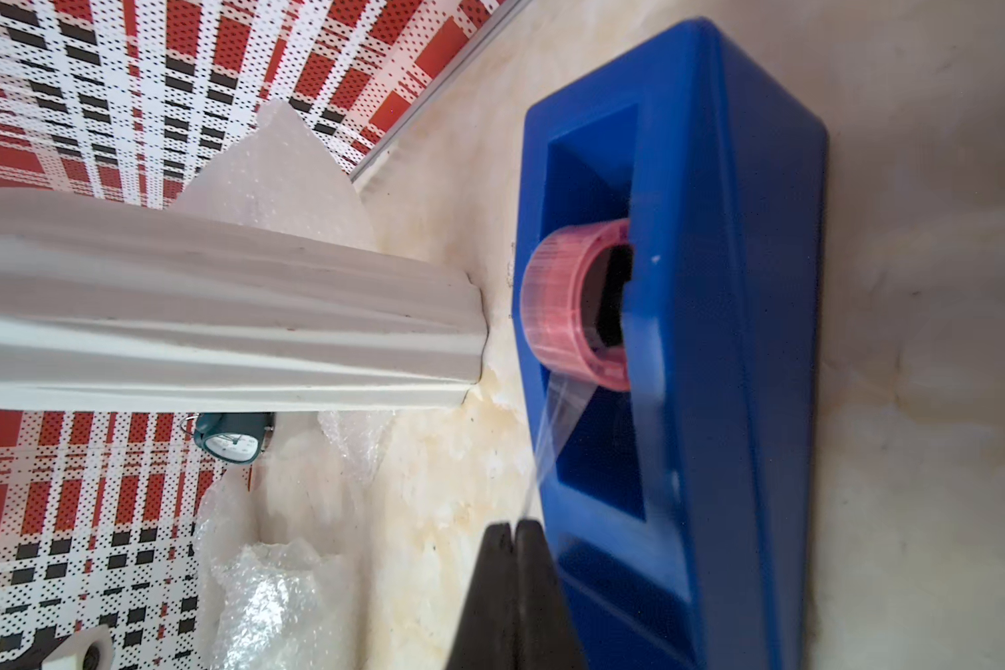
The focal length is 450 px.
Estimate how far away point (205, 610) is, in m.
0.560
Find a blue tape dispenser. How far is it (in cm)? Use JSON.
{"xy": [717, 328], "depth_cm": 9.2}
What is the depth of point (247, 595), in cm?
30.9
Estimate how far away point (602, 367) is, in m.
0.097
